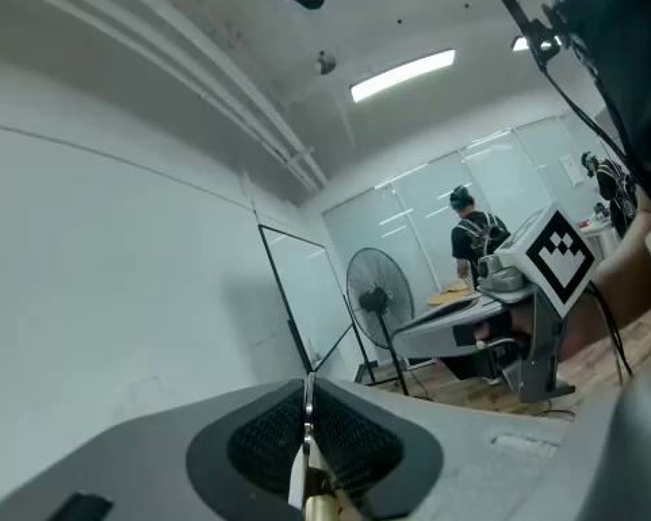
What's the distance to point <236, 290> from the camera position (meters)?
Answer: That's 1.19 meters.
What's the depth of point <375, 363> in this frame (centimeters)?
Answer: Estimated at 267 centimeters.
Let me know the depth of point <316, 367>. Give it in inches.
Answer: That's 41 inches.
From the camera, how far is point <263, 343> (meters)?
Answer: Looks like 1.20 meters.
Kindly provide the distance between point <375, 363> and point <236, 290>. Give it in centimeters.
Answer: It comes to 234 centimeters.
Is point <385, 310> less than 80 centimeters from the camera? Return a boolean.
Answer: False
